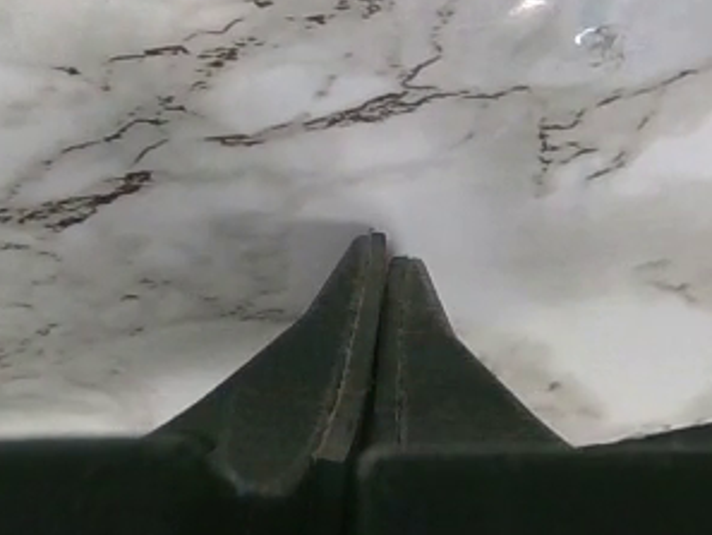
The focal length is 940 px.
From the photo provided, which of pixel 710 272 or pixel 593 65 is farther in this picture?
pixel 710 272

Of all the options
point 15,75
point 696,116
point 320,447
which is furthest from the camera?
point 696,116

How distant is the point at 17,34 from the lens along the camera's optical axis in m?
0.12

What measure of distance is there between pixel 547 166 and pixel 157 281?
0.209 ft

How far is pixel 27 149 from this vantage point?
0.432 ft

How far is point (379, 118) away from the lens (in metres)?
0.14

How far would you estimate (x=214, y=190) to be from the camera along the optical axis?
5.54 inches

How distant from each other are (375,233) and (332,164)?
0.01 metres

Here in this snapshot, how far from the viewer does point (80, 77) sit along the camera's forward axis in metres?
0.13

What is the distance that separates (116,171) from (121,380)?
38 mm

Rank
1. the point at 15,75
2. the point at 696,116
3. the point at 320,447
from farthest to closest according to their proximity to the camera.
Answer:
the point at 696,116, the point at 15,75, the point at 320,447

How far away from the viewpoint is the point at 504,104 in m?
0.14

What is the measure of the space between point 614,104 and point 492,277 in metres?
0.04

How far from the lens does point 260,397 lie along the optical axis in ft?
0.30

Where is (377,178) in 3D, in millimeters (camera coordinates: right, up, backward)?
(3, 14, -144)

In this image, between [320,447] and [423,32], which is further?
[423,32]

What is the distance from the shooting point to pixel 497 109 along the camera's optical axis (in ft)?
0.46

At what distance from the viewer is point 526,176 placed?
0.15 metres

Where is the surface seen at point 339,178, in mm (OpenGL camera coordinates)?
(-2, 14, -143)

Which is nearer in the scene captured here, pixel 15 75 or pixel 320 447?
pixel 320 447

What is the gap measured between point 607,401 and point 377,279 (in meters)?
0.07

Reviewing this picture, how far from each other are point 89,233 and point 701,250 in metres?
0.10

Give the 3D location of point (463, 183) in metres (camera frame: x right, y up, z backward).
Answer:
(0.017, 0.013, -0.148)
